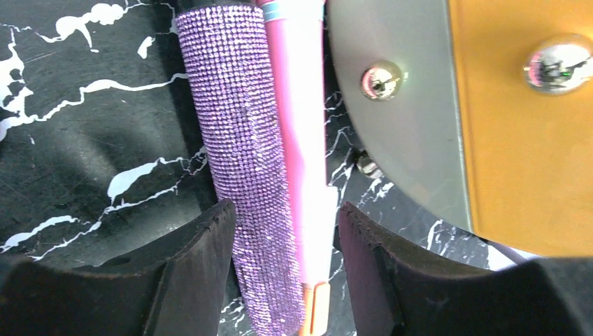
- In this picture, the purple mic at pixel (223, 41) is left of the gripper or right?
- The answer is left.
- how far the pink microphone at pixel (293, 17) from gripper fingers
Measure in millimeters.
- Around 97 millimeters, I'd say.
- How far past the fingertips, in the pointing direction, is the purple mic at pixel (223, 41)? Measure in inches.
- Roughly 1.6 inches ahead of the tips.
